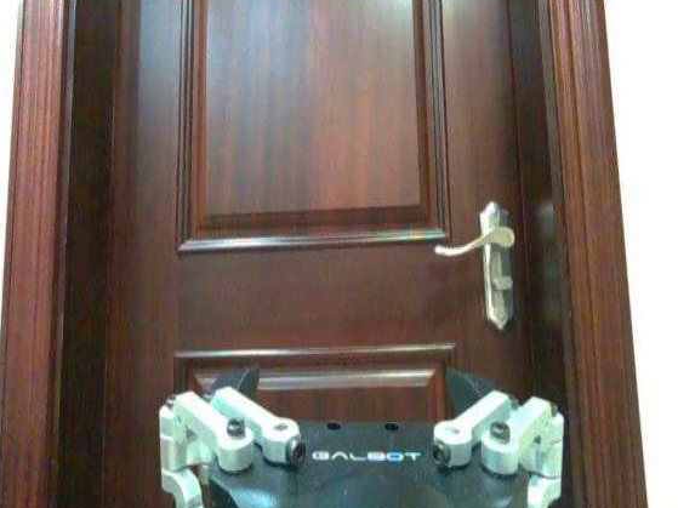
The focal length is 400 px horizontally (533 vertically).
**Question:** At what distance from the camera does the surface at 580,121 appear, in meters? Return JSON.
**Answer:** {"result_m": 0.531}

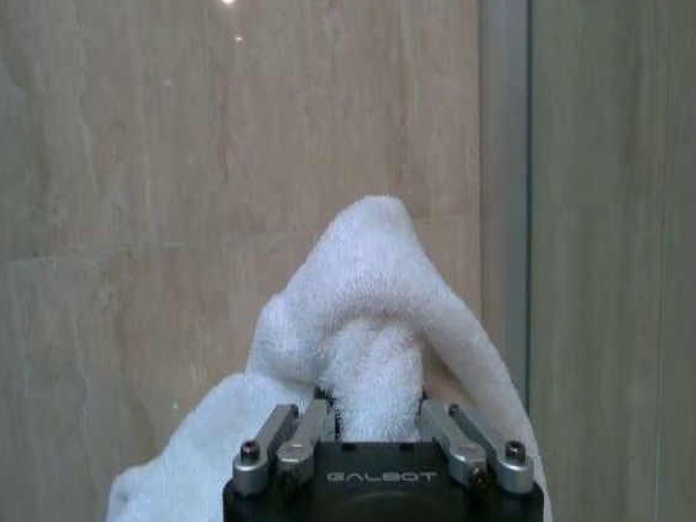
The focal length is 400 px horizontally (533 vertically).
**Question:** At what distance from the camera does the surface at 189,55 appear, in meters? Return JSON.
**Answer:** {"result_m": 0.346}

